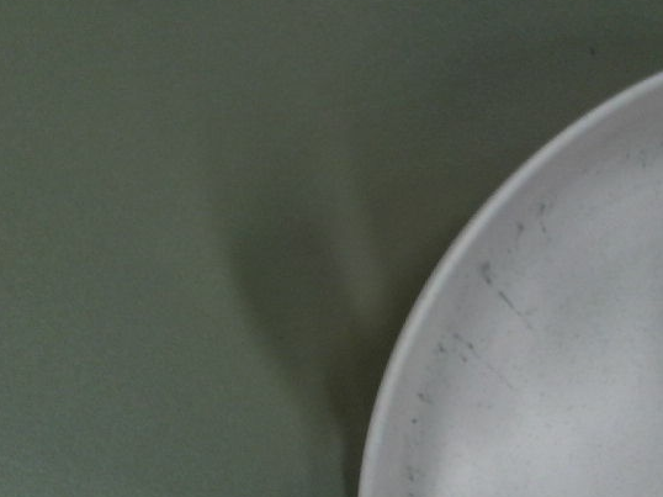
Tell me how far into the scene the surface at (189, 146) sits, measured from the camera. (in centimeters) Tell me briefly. The range from the camera to the surface at (189, 146) is 14.6 cm.
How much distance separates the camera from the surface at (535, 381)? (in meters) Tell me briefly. Relative to the camera, the surface at (535, 381) sits at a depth of 0.162 m.
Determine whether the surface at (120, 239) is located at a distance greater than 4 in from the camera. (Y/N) Y
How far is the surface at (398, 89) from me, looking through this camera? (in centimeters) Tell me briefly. Looking through the camera, the surface at (398, 89) is about 15.3 cm away.
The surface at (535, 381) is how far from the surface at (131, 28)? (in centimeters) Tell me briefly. The straight-line distance between the surface at (131, 28) and the surface at (535, 381) is 14.2 cm.
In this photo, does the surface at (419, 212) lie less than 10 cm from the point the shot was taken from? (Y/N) N
